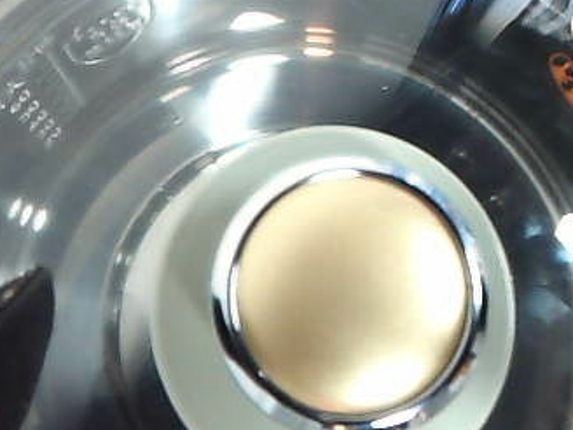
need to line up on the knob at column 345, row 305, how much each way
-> Right by 0.004m / down by 0.001m.
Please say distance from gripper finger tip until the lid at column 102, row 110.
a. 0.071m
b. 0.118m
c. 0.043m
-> b.
